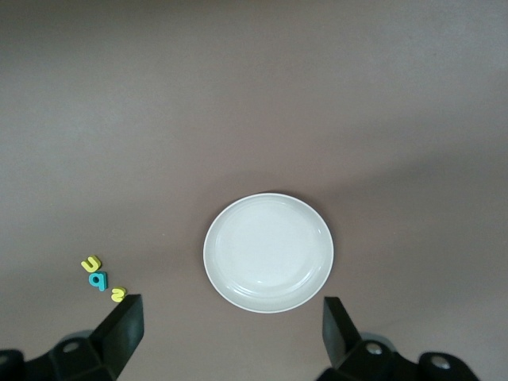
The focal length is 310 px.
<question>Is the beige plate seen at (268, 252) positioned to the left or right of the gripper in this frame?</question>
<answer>Right, as far as I can tell.</answer>
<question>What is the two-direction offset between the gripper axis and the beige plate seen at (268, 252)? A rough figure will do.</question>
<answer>Move the gripper 0.03 m right and 0.07 m down.</answer>
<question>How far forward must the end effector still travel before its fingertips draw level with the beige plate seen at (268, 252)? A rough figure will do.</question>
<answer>0.32 m forward.</answer>
